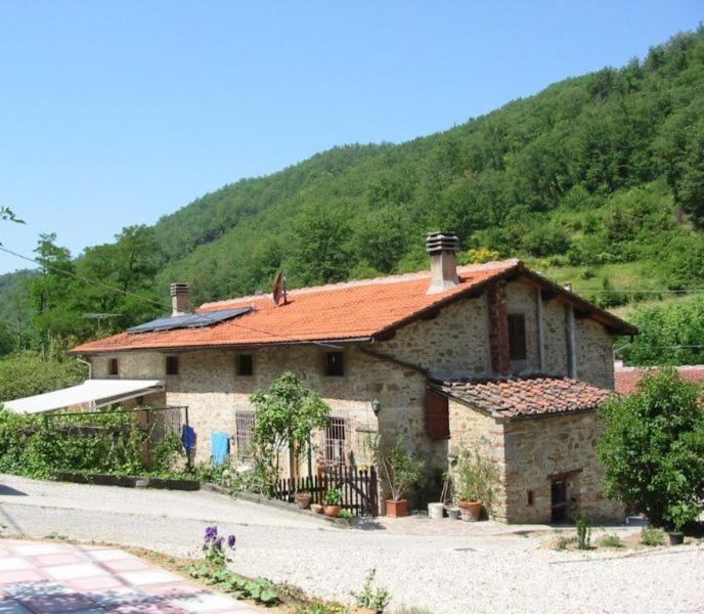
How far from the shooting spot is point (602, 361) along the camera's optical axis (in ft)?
73.0

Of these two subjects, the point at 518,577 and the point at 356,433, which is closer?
the point at 518,577

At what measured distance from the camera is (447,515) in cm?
1602

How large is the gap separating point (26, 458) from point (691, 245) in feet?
215

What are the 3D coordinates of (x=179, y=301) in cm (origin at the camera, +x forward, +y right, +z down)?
(2967, -707, -23)

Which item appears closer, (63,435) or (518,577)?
(518,577)

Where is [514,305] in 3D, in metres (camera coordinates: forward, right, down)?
(19.89, 4.46, -0.04)

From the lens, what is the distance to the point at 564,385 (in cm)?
1889

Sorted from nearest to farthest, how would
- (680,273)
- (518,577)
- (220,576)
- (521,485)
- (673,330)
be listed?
1. (220,576)
2. (518,577)
3. (521,485)
4. (673,330)
5. (680,273)

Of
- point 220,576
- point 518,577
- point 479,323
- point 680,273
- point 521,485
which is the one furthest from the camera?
point 680,273

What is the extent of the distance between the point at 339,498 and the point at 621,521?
7568 millimetres

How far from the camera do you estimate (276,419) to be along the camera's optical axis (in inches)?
640

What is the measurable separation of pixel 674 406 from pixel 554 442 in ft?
11.3

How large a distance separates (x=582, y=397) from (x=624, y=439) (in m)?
4.05

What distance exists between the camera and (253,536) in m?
12.7

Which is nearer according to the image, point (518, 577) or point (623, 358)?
point (518, 577)

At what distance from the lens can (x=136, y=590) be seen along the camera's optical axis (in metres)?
8.23

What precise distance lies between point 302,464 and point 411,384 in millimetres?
3903

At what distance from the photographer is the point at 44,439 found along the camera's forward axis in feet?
63.8

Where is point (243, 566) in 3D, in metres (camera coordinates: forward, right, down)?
(10.40, -1.57, 3.73)

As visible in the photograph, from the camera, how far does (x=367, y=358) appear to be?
16891 mm

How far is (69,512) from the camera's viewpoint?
13672 mm

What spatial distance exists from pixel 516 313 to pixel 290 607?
44.5ft
